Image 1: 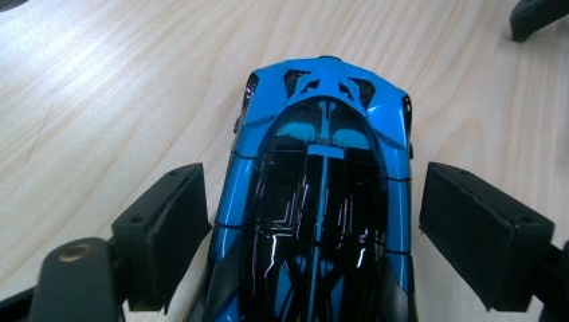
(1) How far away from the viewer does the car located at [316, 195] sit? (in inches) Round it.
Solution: About 3 inches
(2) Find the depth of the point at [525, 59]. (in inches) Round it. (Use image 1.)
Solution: About 6 inches
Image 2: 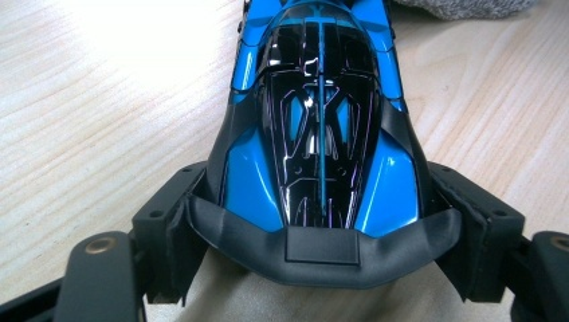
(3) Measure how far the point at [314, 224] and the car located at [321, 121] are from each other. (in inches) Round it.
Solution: About 1 inch
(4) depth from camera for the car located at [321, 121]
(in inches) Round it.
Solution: About 3 inches
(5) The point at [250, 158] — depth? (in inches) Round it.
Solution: About 3 inches
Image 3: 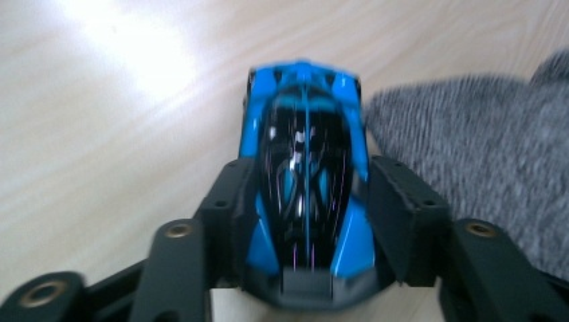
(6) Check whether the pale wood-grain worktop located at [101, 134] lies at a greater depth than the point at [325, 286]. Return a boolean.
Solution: True
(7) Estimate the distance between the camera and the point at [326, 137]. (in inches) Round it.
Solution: About 5 inches
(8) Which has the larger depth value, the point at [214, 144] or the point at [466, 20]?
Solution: The point at [466, 20]
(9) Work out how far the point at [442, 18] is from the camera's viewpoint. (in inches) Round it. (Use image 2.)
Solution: About 6 inches
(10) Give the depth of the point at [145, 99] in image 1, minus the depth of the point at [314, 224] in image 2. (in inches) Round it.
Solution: 3 inches
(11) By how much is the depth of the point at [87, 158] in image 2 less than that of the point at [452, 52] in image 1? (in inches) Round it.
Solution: 2 inches
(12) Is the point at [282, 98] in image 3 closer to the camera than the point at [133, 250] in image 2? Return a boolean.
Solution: False
